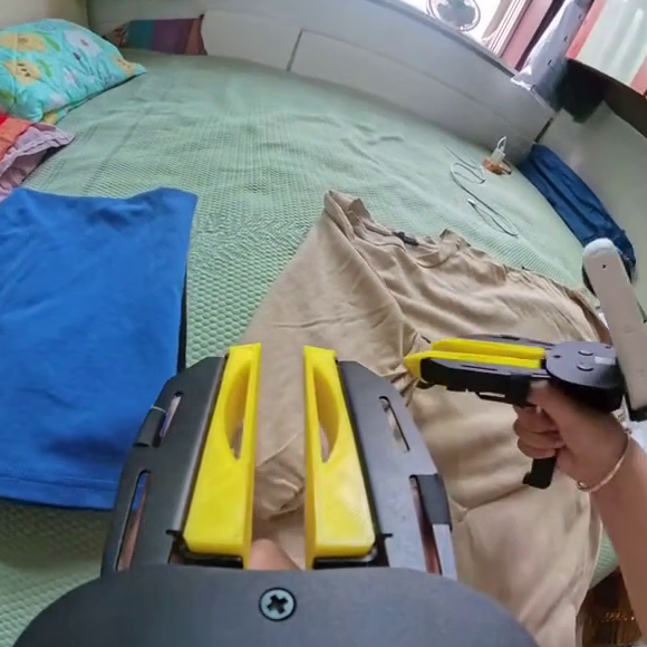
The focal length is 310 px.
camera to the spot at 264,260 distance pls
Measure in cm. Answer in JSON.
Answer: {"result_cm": 37.8}
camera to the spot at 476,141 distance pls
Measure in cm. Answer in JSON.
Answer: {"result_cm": 153.9}
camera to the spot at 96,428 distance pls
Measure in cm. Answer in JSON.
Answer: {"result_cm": 17.0}
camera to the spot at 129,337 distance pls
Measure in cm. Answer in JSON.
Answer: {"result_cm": 22.3}
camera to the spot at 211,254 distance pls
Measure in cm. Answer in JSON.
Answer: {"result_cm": 35.9}
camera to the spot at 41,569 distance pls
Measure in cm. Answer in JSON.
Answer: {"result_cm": 12.9}
